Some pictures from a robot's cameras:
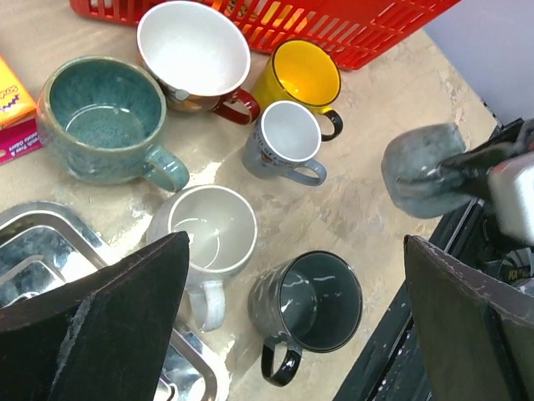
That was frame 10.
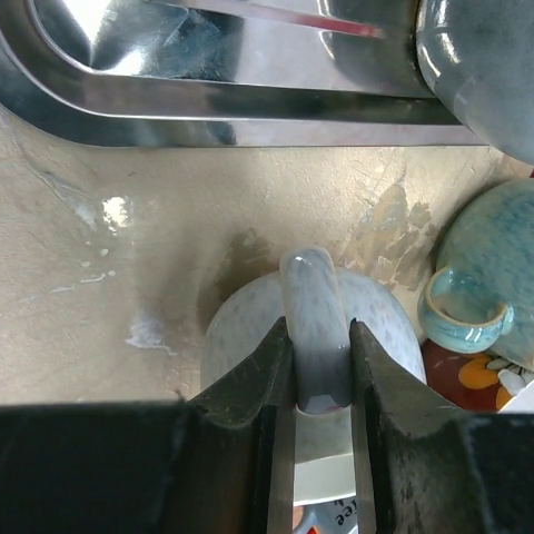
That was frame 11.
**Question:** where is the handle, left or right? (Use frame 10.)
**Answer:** Left.

